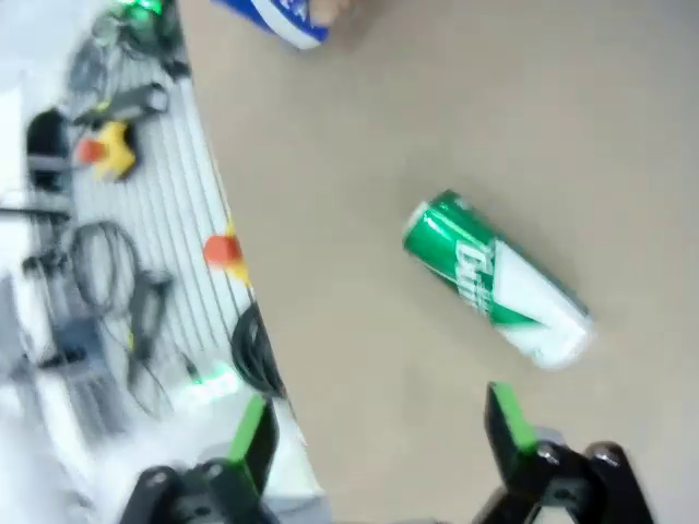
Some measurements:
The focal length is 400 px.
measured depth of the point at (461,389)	28.5cm
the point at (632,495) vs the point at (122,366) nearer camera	The point at (632,495)
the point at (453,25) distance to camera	25.6cm
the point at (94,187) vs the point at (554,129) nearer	The point at (554,129)
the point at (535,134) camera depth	24.1cm
